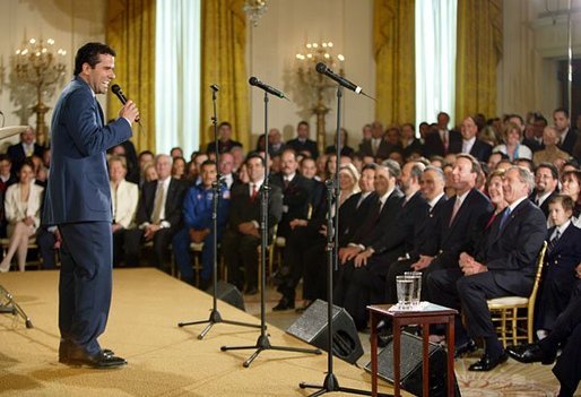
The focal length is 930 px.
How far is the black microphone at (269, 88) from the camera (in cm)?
500.0
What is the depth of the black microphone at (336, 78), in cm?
421.9
